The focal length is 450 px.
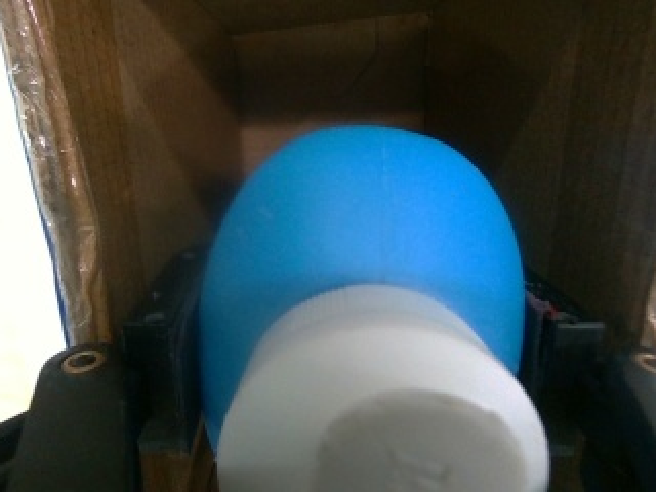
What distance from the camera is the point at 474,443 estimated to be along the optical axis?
0.169 feet

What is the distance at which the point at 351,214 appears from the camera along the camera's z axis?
0.075 m

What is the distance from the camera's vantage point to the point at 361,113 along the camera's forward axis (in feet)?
0.761

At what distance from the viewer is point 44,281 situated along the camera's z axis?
247mm

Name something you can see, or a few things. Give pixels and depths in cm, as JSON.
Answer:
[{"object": "white cap", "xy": [384, 400], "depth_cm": 5.1}, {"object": "blue bottle", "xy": [363, 247], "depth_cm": 7.4}]

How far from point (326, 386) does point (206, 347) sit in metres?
0.037

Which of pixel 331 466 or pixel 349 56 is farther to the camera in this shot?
pixel 349 56

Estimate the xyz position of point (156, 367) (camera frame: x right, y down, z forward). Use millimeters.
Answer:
(-29, 20, 72)

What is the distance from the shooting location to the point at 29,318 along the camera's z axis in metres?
0.256

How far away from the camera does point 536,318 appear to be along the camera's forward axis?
84 mm

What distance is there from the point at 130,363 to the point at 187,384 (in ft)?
0.035

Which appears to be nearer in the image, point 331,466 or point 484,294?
point 331,466

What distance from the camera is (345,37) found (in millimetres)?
221

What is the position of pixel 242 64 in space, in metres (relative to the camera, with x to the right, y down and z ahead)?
(-0.044, -0.092, 0.223)

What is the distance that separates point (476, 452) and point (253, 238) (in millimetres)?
47

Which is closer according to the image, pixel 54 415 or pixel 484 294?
pixel 54 415

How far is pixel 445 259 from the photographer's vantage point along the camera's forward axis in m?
0.077

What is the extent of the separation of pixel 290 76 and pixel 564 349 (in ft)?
0.623
